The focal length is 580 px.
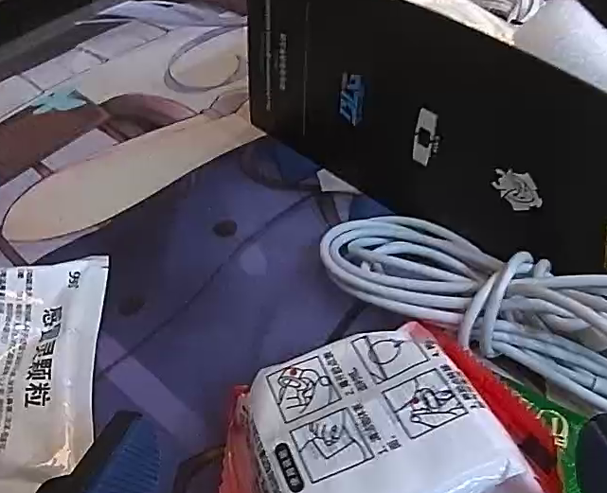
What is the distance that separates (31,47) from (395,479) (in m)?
0.296

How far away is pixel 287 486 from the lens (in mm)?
100

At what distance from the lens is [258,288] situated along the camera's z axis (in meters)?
0.172

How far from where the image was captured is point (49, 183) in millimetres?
205

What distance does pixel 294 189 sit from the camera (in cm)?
20.2

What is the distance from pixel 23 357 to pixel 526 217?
14.4 cm

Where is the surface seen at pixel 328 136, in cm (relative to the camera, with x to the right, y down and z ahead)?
(0.8, -3.8, 19.8)

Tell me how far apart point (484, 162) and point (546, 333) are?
5.0 centimetres

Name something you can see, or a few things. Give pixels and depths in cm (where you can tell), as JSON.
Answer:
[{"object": "cable", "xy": [540, 332]}, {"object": "red-edged packet", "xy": [369, 465], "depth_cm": 10.0}, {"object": "black box", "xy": [492, 143], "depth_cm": 14.9}]

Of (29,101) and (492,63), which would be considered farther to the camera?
(29,101)

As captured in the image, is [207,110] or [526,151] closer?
[526,151]

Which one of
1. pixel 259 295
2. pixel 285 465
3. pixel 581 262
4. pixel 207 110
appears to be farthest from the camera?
pixel 207 110

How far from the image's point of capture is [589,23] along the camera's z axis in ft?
0.429

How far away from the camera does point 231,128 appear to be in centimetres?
22.7

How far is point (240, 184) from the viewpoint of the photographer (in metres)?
0.204

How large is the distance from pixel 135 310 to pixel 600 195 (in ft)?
0.432

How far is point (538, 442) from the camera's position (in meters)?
0.102

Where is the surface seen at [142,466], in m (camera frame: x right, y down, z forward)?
(-0.032, 0.042, 0.104)
